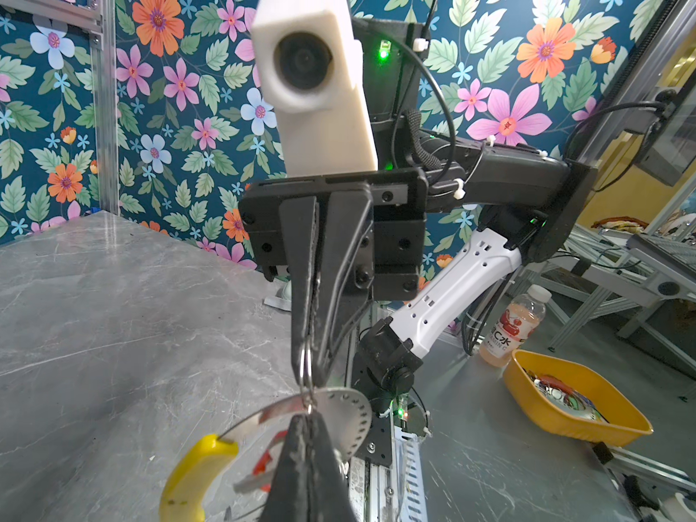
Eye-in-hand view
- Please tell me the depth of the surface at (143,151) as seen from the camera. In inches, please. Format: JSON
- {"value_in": 27.0}
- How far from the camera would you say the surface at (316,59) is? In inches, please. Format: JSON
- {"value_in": 4.1}
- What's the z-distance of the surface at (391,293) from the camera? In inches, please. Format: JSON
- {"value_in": 6.9}
